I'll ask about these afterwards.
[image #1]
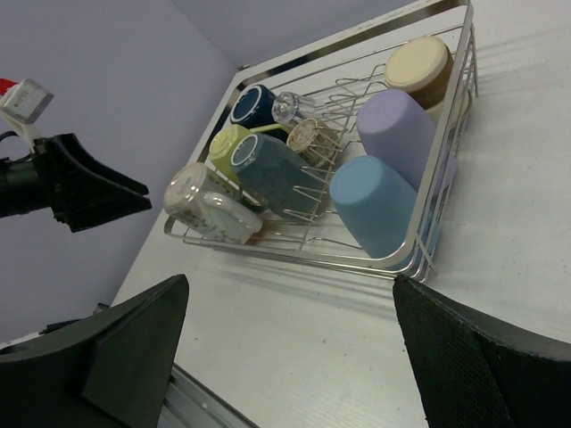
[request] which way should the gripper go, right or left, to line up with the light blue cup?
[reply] right
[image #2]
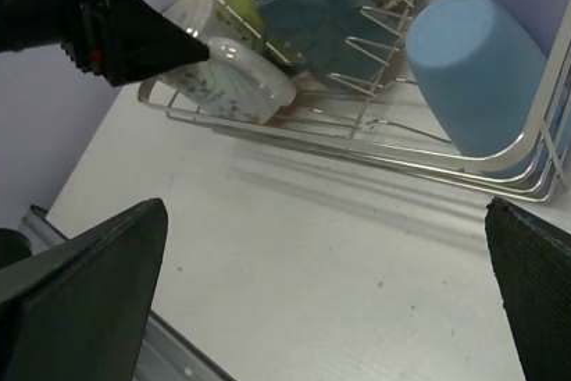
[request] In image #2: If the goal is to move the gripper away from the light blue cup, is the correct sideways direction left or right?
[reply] left
